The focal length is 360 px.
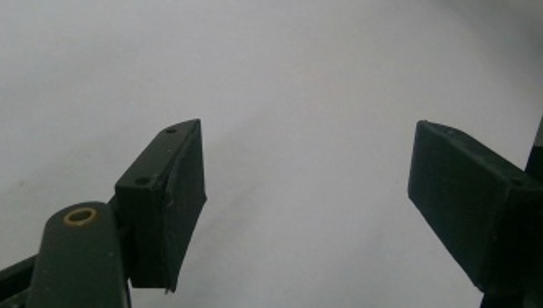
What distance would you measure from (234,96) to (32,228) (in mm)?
107

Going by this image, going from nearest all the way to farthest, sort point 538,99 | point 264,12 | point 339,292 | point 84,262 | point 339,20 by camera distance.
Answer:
1. point 84,262
2. point 339,292
3. point 264,12
4. point 339,20
5. point 538,99

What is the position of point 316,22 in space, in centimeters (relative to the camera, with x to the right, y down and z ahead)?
(3.1, -9.0, 24.1)

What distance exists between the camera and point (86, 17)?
18.0 cm

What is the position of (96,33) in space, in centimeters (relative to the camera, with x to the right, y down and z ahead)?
(-8.9, -6.1, 17.8)

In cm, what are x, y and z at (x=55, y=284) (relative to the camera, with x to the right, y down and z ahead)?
(-3.2, 1.9, 5.4)

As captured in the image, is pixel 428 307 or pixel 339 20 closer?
pixel 428 307

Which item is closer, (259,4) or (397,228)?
(397,228)

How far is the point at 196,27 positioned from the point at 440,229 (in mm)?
167

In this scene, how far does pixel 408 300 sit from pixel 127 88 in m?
0.17

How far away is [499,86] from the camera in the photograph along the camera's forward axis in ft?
0.93

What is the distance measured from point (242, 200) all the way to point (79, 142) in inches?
2.93

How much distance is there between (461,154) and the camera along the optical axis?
8.5cm

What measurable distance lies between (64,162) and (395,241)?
0.16 meters

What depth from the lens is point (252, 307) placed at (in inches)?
5.74

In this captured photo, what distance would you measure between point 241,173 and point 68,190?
0.238ft

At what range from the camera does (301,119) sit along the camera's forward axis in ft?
0.65

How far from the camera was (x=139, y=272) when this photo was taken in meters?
0.08

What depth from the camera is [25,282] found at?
2.52 inches

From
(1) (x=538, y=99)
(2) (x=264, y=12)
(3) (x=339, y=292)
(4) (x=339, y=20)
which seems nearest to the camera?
(3) (x=339, y=292)

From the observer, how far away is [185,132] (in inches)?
3.77

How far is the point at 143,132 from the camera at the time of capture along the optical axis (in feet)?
0.54
